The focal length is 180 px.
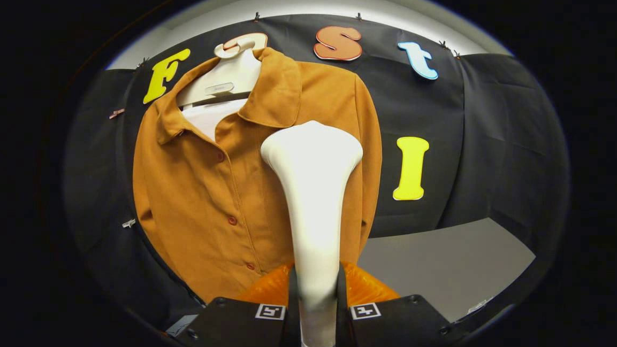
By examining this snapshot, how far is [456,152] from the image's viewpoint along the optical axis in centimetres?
68.5

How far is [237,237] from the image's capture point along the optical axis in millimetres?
218

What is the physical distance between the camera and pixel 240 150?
0.647 ft

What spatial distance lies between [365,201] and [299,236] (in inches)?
5.47

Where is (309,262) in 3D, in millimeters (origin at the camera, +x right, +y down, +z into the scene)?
(0, 67, 102)

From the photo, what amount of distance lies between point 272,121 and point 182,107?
17.5 cm

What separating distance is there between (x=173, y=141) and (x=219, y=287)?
0.316m

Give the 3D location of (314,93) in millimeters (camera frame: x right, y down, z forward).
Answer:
(6, -112, 192)

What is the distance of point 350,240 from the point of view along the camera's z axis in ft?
0.695

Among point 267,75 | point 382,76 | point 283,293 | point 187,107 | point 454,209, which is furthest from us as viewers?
point 454,209

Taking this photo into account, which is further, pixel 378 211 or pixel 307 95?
pixel 378 211

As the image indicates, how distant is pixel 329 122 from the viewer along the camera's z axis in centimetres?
19.7

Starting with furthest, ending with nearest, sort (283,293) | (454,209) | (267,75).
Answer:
(454,209), (267,75), (283,293)

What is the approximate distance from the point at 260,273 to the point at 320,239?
197 mm

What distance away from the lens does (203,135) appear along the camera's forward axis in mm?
181

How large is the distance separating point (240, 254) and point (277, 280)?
16.6 centimetres

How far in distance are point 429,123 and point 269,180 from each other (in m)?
0.779

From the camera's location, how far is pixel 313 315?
9.3cm

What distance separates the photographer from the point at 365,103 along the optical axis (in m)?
0.209

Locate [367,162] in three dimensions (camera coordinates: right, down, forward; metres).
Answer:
(0.076, -0.018, 0.217)

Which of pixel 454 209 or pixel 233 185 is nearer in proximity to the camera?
pixel 233 185

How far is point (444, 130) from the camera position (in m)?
0.644

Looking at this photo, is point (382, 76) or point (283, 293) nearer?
point (283, 293)
